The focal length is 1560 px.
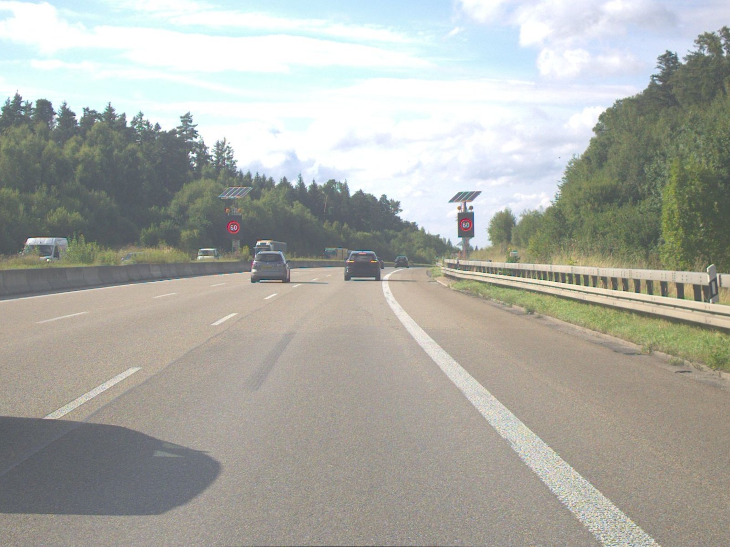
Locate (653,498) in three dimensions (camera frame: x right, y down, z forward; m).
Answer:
(1.78, 1.38, 9.69)

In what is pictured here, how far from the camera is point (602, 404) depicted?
15.8 m

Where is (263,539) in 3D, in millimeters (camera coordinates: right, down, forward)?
(-531, 1380, 8134)

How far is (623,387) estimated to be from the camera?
17805 mm

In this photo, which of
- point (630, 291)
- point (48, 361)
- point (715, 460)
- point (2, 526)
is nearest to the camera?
point (2, 526)

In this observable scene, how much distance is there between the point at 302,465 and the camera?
1108 cm

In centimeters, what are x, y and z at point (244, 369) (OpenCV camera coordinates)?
(-152, 120, 1972)

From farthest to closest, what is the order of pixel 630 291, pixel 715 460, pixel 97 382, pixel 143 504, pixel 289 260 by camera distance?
1. pixel 289 260
2. pixel 630 291
3. pixel 97 382
4. pixel 715 460
5. pixel 143 504

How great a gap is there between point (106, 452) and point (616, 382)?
27.7 ft

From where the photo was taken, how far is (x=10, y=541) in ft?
26.2

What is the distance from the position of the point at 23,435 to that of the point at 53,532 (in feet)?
14.6

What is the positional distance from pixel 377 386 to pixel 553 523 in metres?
8.79

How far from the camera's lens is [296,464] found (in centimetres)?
1119

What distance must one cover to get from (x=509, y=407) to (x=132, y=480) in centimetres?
578

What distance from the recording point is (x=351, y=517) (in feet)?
29.4

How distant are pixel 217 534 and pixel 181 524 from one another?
15.4 inches

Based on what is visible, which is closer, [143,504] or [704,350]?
[143,504]

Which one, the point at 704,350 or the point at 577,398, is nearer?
the point at 577,398

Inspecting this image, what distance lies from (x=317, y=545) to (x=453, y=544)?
718mm

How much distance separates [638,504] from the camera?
948 centimetres

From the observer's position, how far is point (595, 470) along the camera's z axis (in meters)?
11.0

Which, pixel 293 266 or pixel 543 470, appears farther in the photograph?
pixel 293 266

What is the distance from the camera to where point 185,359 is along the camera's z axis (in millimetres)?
21254
